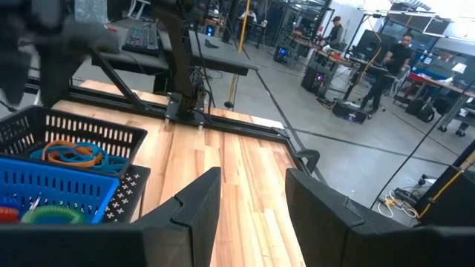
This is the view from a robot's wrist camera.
how far is the blue bin at (76, 189) away from the gripper tips
Roughly is fine.
231 millimeters

How far is the small black bin at (38, 125) beyond where the jaws currently end, along the gripper axis? Roughly is fine.
219 millimeters

Left or right of the gripper: the small black bin at (38, 125)?
left

